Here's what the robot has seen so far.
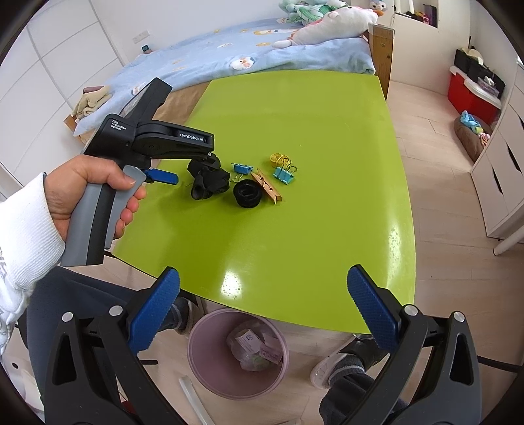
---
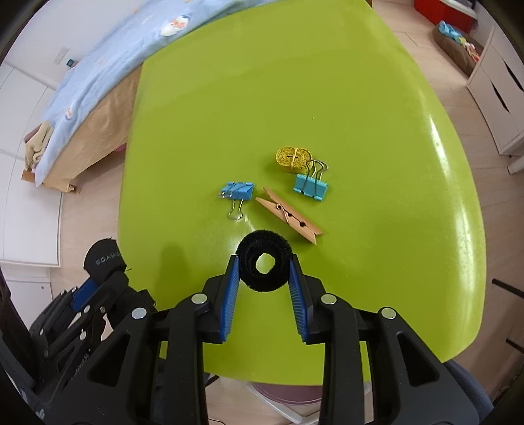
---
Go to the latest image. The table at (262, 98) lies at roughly 0.190m from the camera.
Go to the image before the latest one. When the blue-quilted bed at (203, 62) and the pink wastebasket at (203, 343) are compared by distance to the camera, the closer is the pink wastebasket.
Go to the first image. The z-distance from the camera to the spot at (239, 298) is 0.206m.
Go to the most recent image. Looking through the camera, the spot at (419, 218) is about 0.129m away.
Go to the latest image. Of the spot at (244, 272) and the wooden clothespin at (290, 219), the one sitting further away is the wooden clothespin at (290, 219).
